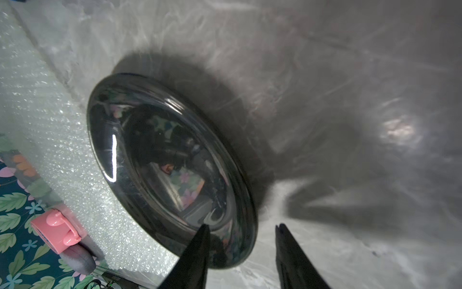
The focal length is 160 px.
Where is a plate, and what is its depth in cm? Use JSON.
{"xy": [159, 160], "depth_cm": 13.3}
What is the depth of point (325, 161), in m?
0.08
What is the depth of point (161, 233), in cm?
15.4
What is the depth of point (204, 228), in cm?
8.9
